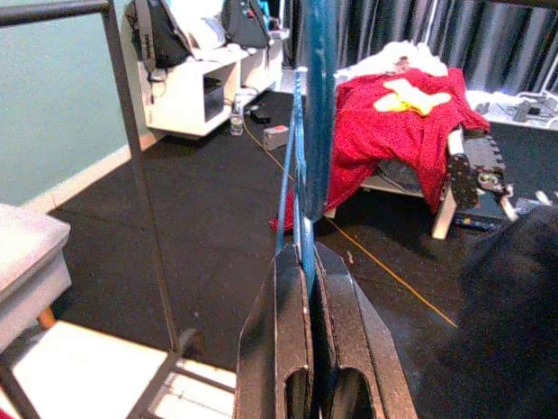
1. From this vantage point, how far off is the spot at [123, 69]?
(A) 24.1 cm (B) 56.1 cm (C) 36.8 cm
(B) 56.1 cm
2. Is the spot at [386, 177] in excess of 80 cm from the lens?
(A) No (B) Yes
(B) Yes
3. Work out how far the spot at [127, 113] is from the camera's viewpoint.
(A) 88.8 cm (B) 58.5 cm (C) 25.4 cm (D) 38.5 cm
(B) 58.5 cm
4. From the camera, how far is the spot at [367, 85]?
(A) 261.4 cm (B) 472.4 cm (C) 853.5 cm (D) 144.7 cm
(D) 144.7 cm
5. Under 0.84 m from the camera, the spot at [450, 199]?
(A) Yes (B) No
(B) No
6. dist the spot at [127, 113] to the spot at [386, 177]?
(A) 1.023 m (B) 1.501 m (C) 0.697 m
(A) 1.023 m
